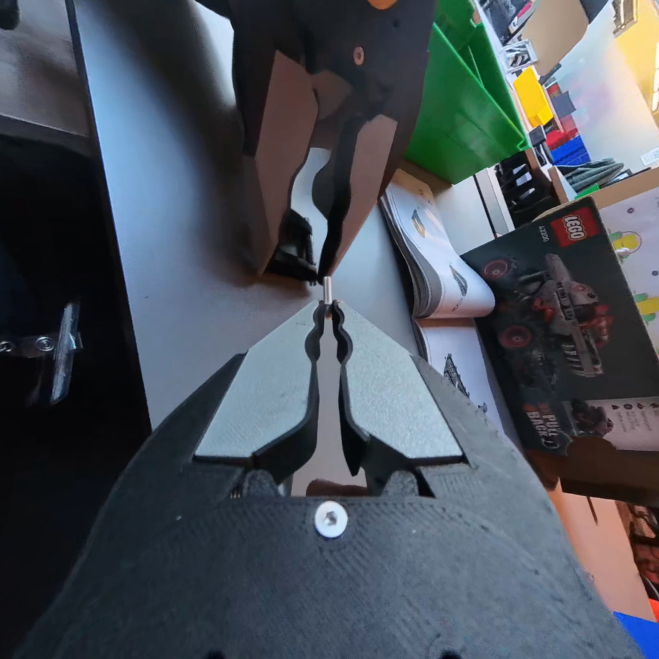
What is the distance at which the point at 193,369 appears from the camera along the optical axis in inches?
5.38

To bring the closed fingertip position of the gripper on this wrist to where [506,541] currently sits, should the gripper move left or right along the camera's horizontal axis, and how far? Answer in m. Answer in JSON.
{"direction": "right", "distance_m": 0.031}

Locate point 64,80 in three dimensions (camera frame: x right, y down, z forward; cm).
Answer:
(-77.3, -72.7, 80.7)

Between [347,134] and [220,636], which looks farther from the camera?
[347,134]

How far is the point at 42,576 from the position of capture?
187 mm

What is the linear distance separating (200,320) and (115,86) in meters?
0.135

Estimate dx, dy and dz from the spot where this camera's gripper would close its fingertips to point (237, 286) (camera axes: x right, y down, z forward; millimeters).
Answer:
(-54, -12, 11)

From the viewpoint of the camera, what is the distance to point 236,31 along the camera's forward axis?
0.360ft

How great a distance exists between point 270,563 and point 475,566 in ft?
0.108

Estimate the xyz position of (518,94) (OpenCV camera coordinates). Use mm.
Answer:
(1160, -1440, 1697)

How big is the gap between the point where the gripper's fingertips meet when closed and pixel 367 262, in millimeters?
114

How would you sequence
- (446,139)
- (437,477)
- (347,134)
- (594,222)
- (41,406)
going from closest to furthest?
(437,477) < (347,134) < (41,406) < (594,222) < (446,139)

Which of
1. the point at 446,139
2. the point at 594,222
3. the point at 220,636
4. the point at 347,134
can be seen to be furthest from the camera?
the point at 446,139

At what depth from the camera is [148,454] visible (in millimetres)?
64

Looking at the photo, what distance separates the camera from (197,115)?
0.178m

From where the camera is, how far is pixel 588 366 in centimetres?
29.2

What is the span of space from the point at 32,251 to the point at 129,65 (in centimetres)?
15.7

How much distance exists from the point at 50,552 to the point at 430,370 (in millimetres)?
281

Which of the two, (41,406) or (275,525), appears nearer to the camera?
(275,525)

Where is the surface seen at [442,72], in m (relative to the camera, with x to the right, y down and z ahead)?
(0.099, -0.225, 0.242)

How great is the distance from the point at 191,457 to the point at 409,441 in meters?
0.052

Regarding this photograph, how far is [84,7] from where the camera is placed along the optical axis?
5.90 inches

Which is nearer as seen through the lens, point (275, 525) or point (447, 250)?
point (275, 525)

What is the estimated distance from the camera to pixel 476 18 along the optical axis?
1661 millimetres

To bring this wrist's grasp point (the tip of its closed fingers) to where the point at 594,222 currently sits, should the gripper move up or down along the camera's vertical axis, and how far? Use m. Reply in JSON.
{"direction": "up", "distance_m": 0.089}

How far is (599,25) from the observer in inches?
183.86

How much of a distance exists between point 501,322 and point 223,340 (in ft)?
1.092
